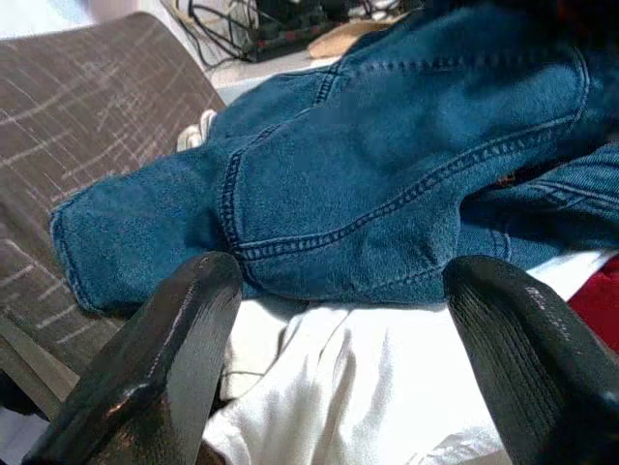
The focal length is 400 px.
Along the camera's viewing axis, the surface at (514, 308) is 0.071 metres out.
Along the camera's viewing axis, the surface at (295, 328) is 0.200 metres out.
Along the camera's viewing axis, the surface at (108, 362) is 0.063 metres out.
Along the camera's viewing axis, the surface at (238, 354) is 0.204 metres out.
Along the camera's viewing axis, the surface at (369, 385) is 0.171 metres out.
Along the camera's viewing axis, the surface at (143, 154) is 0.333 metres out.
